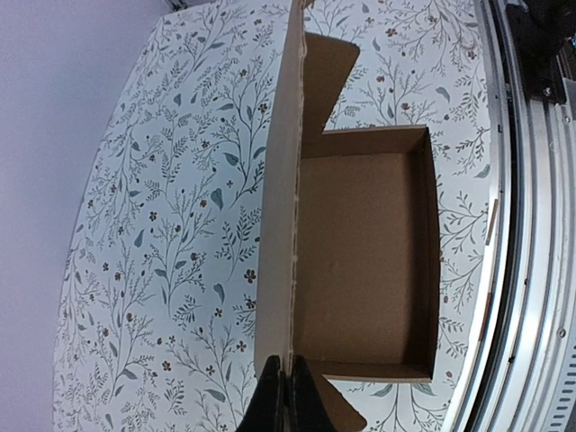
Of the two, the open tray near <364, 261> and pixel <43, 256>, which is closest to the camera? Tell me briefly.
the open tray near <364, 261>
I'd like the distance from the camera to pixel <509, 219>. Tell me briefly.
Looks like 30.9 cm.
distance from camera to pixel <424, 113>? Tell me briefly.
Pixel <424, 113> sits about 35.9 cm away.
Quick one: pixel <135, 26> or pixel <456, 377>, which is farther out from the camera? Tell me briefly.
Pixel <135, 26> is further away.
